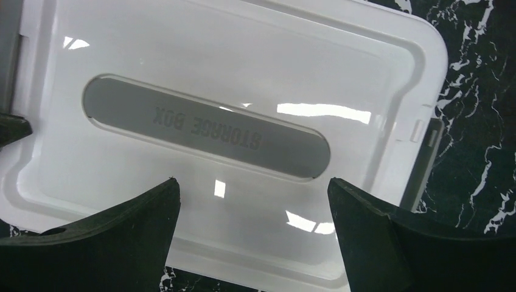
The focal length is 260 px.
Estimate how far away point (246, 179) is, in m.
0.182
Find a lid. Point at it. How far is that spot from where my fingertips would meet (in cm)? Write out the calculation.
Where the fingertips would meet: at (244, 180), depth: about 14.9 cm
Lid: at (251, 97), depth: about 17.5 cm
Forward = object depth - fingertip depth = 17.5 - 14.9 = 2.6 cm
Right of the fingertips: about 0.3 cm
Down from the fingertips: about -5.1 cm
Distance = sqrt(forward^2 + right^2 + down^2) = sqrt(2.6^2 + 0.3^2 + (-5.1)^2) = 5.7 cm
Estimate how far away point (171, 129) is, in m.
0.177
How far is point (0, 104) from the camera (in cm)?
16.9
